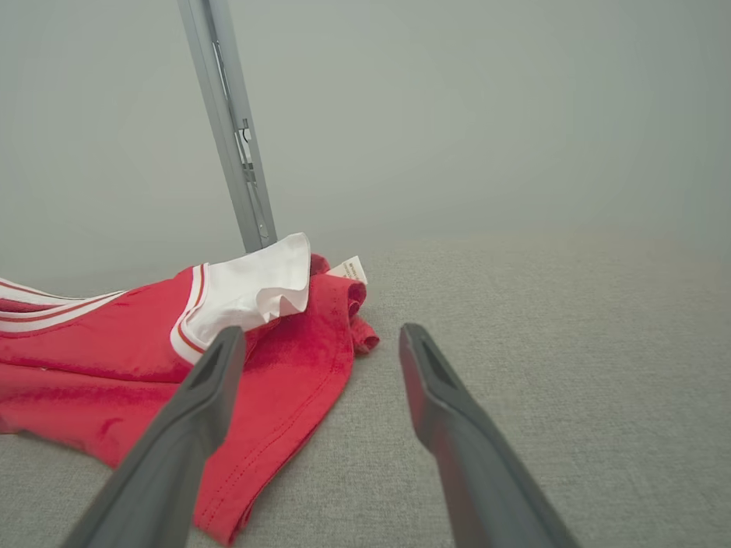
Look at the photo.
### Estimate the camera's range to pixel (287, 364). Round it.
Approximately 0.26 m.

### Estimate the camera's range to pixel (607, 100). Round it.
Approximately 0.66 m.

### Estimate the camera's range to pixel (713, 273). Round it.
Approximately 0.36 m.

